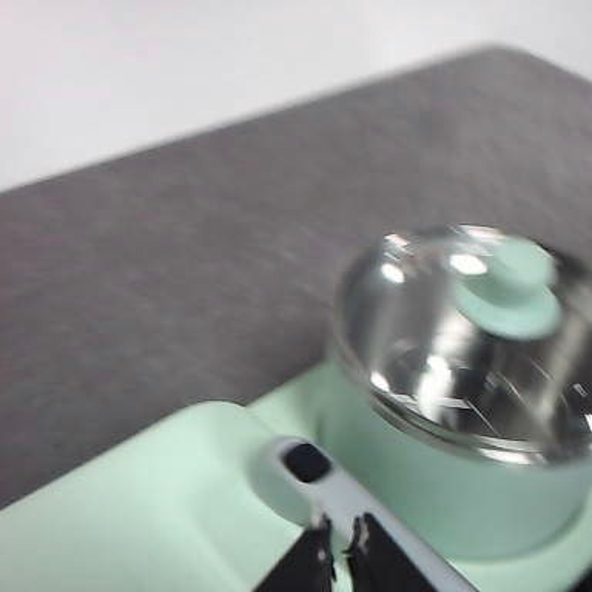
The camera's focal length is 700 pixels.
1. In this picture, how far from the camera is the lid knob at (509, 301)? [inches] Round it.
About 12 in from the camera.
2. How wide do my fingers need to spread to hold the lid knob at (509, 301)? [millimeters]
Somewhere near 41 mm.
